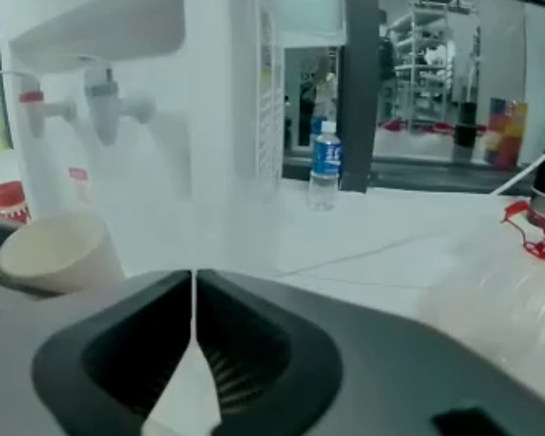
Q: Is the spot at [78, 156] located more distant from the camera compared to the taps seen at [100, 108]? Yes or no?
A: yes
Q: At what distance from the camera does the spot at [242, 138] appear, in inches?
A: Its depth is about 6.8 in.
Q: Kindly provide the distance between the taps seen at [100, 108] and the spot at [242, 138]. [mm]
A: Looks like 104 mm.
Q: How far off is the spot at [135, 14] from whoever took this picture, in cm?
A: 12.0 cm, roughly.
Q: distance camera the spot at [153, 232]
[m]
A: Roughly 0.230 m from the viewpoint.
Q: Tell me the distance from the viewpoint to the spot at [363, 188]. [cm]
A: That's 71.7 cm.
